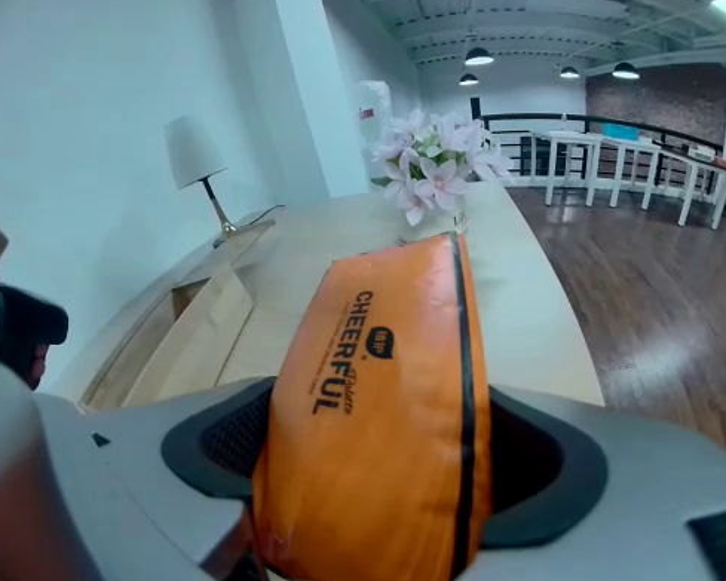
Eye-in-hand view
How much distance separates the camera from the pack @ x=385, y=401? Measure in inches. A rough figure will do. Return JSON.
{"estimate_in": 3}
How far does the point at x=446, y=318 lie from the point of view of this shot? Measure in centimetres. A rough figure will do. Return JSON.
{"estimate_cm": 9}
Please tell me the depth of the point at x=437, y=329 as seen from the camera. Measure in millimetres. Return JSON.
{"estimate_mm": 91}
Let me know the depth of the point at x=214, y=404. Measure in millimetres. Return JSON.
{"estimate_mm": 69}
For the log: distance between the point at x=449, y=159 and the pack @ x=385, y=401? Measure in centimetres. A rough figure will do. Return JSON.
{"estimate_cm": 26}
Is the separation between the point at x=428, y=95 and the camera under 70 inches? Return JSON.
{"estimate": false}
